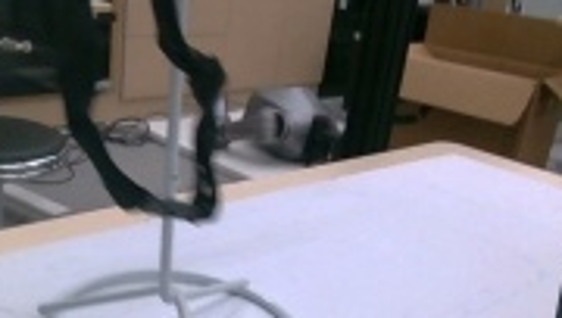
the surface at (195, 294) depth (from camera): 0.38 m
depth of the surface at (366, 17): 1.61 m
straight-line distance the surface at (376, 79) to the surface at (73, 179): 1.23 m
farther from camera (the surface at (235, 70) vs the surface at (413, 120)): The surface at (235, 70)
the surface at (307, 126) camera distance: 2.70 m
depth to the surface at (73, 179): 2.35 m
spatial distance the surface at (235, 70) to the surface at (195, 294): 3.19 m
the surface at (376, 79) depth: 1.60 m
